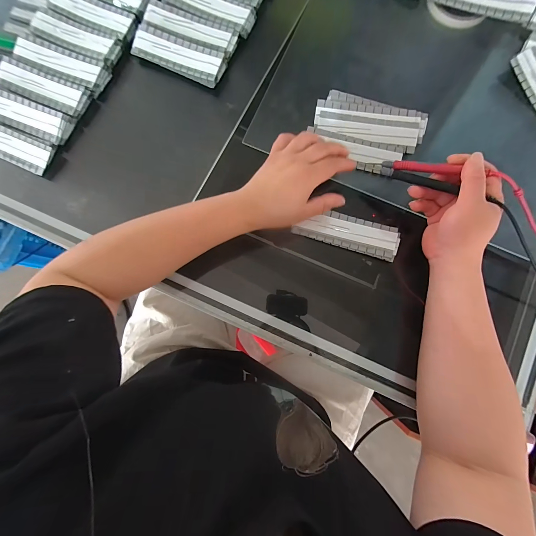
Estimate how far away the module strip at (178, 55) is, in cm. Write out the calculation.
Endpoints: (132, 43), (221, 75)
Physical span ≈ 12.7 cm
Span in the image = √((221 - 132)² + (75 - 43)²) = 95 px
Focal length ≈ 270 px
Depth = focal length × physical span / span in the image = 270 × 12.7 / 95 = 36.1 cm
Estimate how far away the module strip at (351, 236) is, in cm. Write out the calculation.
Endpoints: (293, 226), (395, 256)
Physical span ≈ 13.2 cm
Span in the image = √((395 - 293)² + (256 - 226)²) = 106 px
Depth = focal length × physical span / span in the image = 270 × 13.2 / 106 = 33.6 cm
